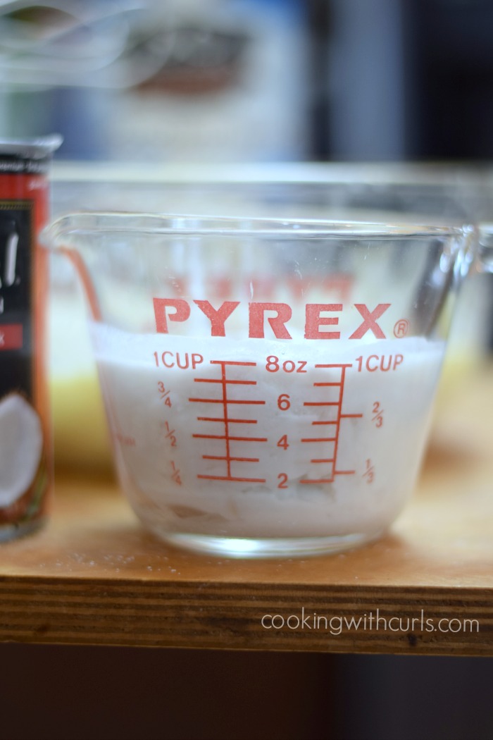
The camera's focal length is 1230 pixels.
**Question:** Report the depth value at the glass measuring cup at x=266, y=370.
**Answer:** 276mm

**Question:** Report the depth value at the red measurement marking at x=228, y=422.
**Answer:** 279mm

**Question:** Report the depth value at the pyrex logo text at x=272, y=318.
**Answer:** 277mm

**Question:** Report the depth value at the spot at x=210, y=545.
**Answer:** 291mm

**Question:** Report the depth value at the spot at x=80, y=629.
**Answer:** 273mm

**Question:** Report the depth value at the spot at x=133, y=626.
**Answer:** 272mm

